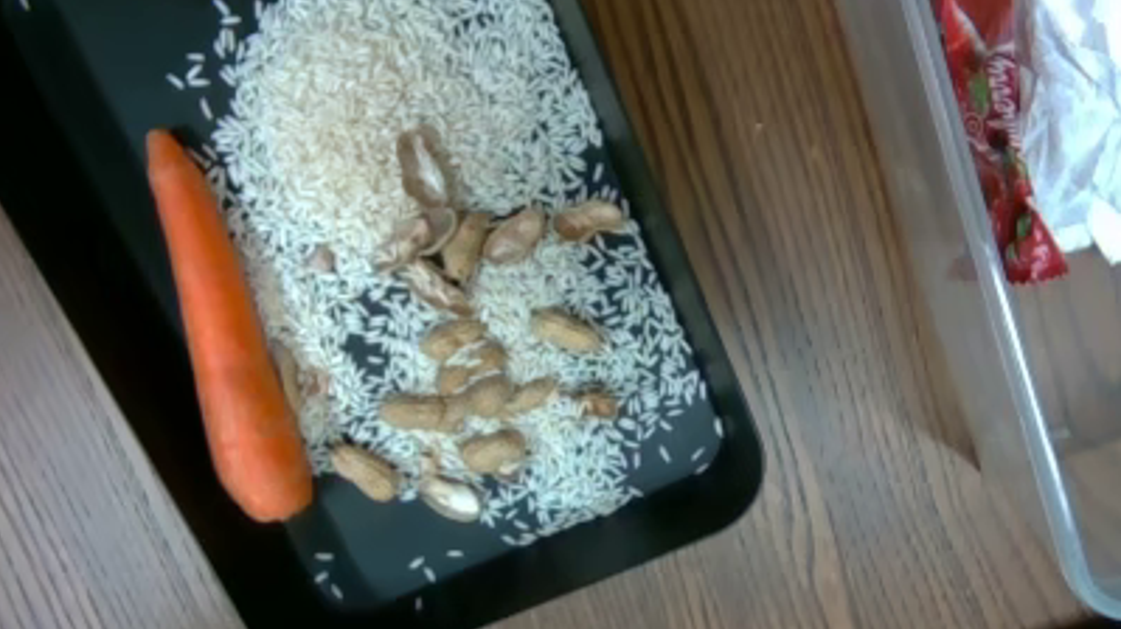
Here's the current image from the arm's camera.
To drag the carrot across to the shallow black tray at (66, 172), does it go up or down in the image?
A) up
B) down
A
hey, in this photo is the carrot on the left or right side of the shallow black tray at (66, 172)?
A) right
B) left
A
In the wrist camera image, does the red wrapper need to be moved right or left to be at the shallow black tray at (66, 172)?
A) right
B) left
B
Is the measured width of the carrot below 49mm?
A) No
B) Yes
B
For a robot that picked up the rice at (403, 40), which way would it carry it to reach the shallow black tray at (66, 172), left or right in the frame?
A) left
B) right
A
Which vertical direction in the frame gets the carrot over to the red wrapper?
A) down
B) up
B
